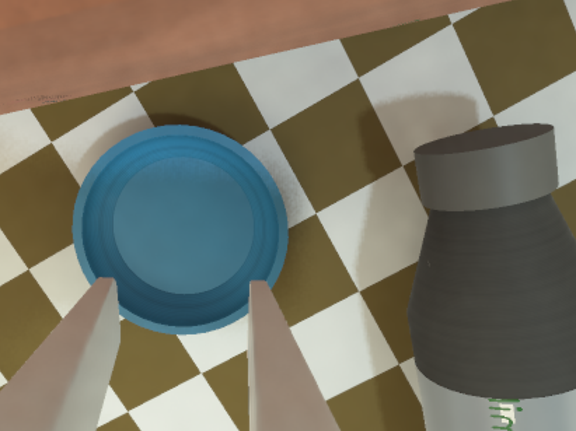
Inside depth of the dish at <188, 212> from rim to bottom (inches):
0.3
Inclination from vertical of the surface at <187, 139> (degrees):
37
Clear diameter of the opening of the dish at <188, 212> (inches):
2.1
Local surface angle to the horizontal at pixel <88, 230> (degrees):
57
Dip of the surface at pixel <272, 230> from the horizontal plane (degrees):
55
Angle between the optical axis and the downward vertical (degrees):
13
